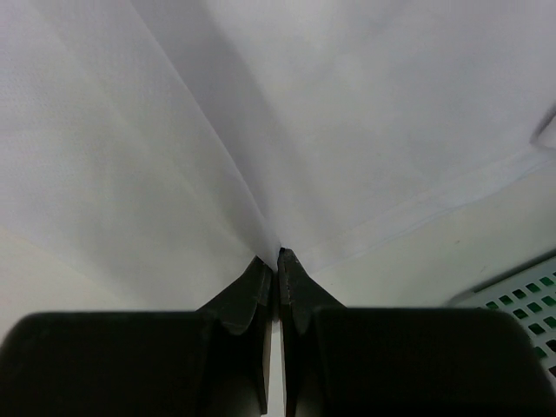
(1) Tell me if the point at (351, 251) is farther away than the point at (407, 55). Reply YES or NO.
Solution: YES
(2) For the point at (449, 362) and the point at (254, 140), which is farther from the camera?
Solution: the point at (254, 140)
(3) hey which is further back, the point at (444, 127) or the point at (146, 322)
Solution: the point at (444, 127)
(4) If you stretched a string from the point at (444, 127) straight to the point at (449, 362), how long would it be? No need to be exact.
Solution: 16 centimeters
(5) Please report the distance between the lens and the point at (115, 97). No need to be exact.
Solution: 12 centimeters
